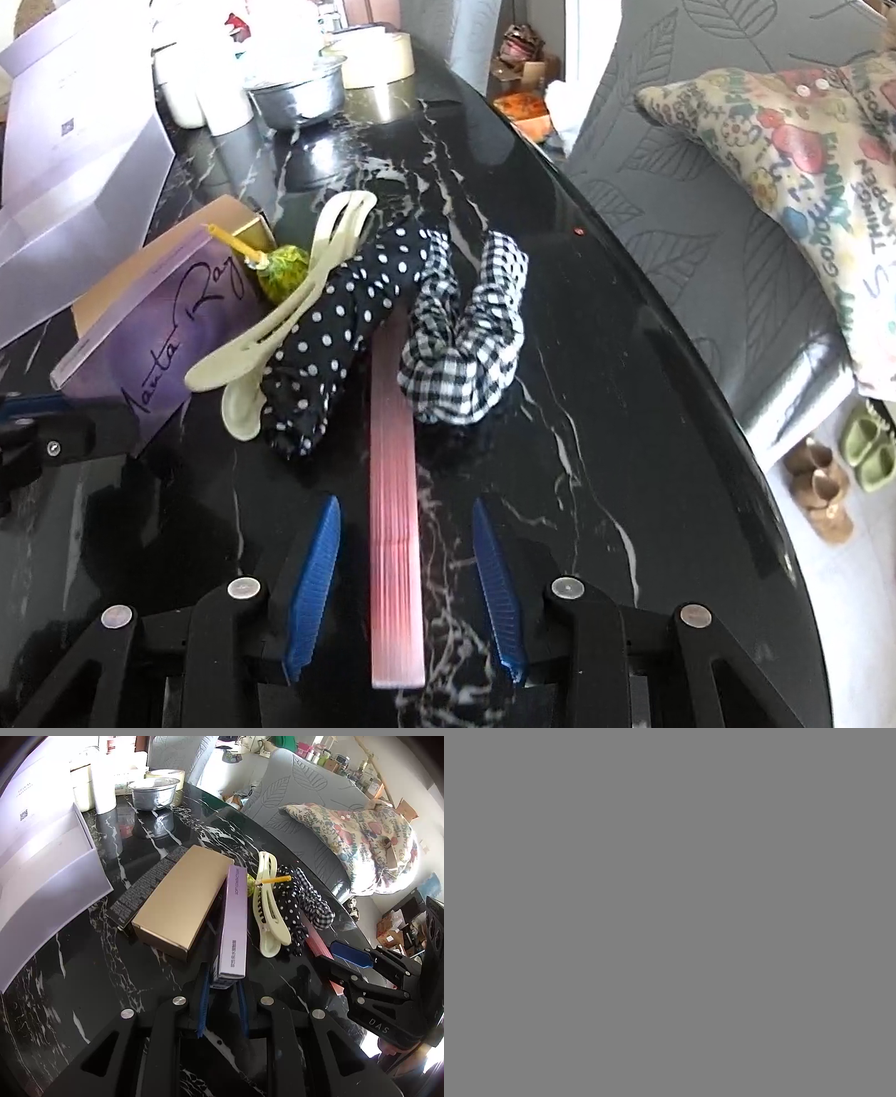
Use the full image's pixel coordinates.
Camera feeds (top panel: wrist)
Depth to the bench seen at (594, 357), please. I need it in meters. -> About 0.164 meters.
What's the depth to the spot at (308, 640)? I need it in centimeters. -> About 7.0 centimeters.
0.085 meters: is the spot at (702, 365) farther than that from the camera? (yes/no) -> Yes.
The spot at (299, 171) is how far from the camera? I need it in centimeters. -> About 28.2 centimeters.
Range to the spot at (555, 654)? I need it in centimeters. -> About 6.2 centimeters.
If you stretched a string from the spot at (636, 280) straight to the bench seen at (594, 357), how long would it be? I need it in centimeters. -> About 5.6 centimeters.
